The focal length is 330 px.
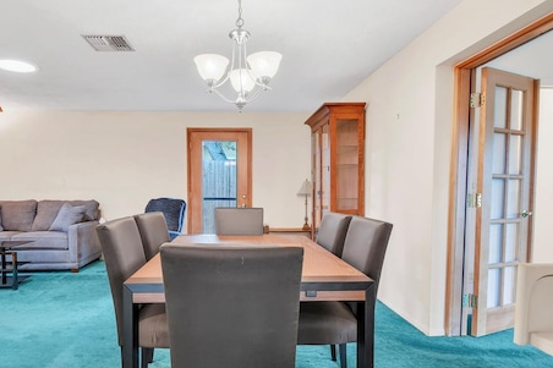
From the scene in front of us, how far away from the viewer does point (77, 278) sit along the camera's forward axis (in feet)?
12.1

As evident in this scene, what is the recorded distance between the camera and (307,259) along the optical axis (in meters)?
1.62

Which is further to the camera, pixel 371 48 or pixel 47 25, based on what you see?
pixel 371 48

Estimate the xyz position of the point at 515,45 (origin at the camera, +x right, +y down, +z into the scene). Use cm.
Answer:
(137, -79, 214)

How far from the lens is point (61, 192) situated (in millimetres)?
4850

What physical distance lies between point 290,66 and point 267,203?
2.40 meters

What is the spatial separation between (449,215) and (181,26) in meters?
2.34

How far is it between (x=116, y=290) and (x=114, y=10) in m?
1.81

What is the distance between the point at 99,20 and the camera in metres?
2.27

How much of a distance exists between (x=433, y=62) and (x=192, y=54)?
1.88 metres

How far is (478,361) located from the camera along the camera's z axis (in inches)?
83.6

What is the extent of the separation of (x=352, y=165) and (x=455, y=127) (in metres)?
1.30

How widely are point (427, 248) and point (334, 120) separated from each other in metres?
1.65

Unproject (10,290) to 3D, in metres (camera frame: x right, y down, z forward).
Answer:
(-2.84, 1.13, 3.22)

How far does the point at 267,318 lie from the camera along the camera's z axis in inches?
38.6

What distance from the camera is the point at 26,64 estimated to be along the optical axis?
2.97 m

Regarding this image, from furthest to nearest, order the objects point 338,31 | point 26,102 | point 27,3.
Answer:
1. point 26,102
2. point 338,31
3. point 27,3

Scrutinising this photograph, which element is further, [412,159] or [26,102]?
[26,102]

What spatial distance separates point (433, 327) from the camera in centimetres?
248

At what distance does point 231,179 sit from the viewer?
5191 mm

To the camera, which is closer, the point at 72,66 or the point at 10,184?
the point at 72,66

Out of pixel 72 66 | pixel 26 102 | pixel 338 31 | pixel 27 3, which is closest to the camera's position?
pixel 27 3

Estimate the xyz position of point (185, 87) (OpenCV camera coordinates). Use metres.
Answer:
(-1.06, -1.09, 3.82)
